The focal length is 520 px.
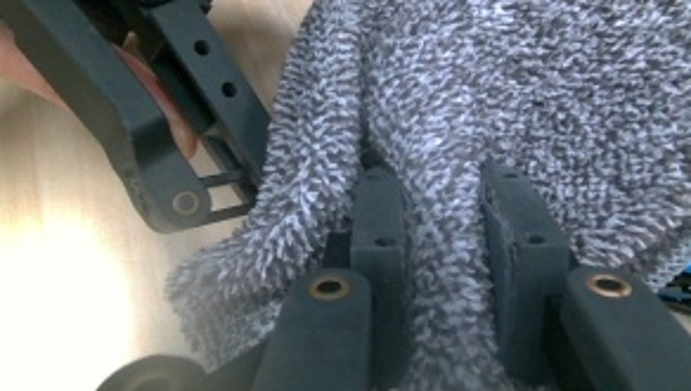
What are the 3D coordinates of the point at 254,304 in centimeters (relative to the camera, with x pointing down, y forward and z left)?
(1.8, 9.0, 1.5)

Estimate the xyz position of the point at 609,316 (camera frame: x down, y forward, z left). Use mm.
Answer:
(15, 60, -32)

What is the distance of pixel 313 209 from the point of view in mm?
91

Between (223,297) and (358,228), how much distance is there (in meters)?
0.028

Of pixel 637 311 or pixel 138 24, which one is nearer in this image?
pixel 637 311

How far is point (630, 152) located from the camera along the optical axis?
8.6 centimetres

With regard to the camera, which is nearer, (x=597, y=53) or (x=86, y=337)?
(x=597, y=53)

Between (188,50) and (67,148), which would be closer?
(188,50)

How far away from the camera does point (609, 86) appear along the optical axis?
89mm

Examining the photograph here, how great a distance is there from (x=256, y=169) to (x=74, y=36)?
4.0 cm

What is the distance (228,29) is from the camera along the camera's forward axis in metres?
0.198

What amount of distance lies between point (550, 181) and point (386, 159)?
0.031m

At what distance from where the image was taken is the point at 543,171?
3.62 inches

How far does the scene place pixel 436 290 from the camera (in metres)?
0.082

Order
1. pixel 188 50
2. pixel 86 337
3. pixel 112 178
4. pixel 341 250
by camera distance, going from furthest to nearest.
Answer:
pixel 112 178 → pixel 86 337 → pixel 188 50 → pixel 341 250

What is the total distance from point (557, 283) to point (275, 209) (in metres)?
0.048

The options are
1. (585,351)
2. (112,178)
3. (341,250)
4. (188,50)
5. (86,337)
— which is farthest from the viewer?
(112,178)

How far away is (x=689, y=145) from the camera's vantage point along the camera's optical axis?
8.2 centimetres

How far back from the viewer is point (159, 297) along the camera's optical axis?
0.524 ft

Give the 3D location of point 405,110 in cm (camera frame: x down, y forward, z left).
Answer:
(-1.6, 9.8, -1.2)

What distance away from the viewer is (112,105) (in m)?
0.098

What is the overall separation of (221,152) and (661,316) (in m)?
0.093

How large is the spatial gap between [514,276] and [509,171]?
2.5 cm
